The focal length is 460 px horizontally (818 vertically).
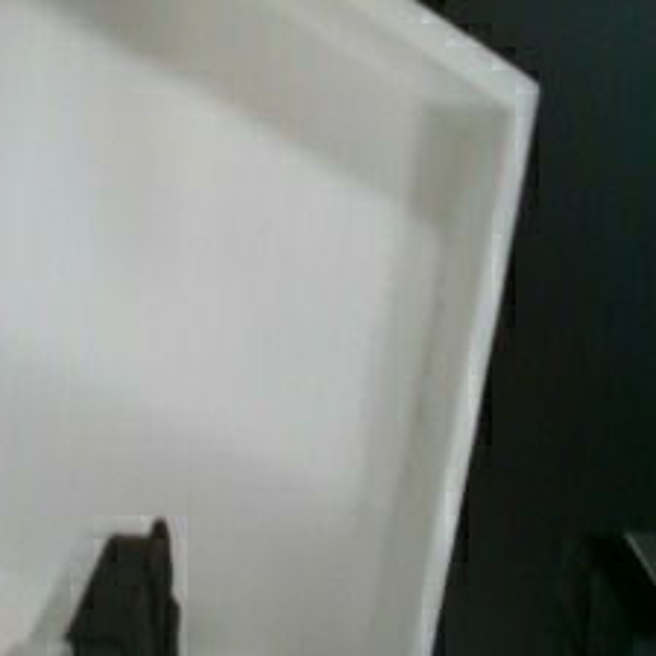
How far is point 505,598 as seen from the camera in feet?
0.61

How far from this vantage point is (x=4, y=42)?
0.15 metres

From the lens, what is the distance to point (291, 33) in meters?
0.16

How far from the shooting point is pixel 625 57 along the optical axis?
17.2 centimetres

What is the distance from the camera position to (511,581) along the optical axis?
18.7cm

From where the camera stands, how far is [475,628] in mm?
186
